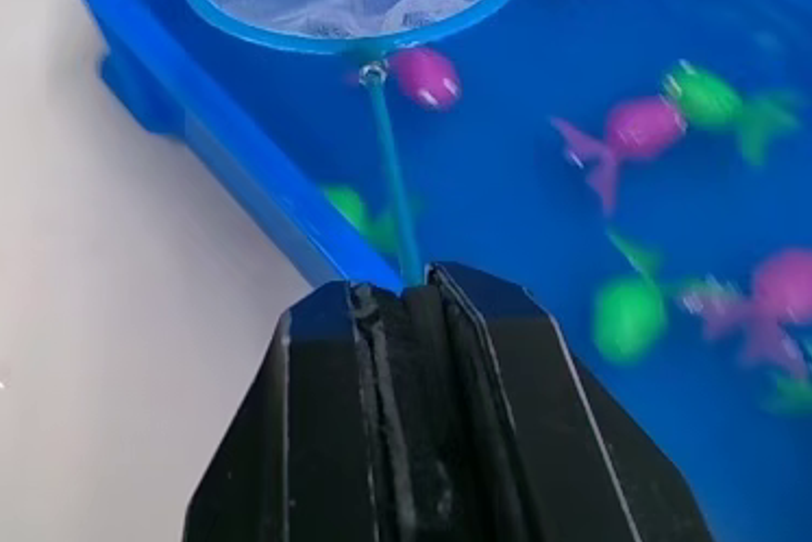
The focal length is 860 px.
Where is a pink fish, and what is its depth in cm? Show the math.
Position in the image: (645, 127)
Opposite edges: (581, 166), (674, 104)
Apparent size = sqrt((674 - 581)^2 + (166 - 104)^2) = 112 px
Actual size ≈ 3.5 cm
Depth = focal length * actual size / apparent size = 860 * 3.5 / 112 = 26.9 cm
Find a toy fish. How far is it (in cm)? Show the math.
Position in the image: (712, 107)
Opposite edges: (674, 70), (777, 134)
Apparent size = sqrt((777 - 674)^2 + (134 - 70)^2) = 121 px
Actual size ≈ 3.7 cm
Depth = focal length * actual size / apparent size = 860 * 3.7 / 121 = 26.3 cm
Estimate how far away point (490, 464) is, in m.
0.063
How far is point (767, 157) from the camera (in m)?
0.260
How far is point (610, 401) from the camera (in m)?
0.067
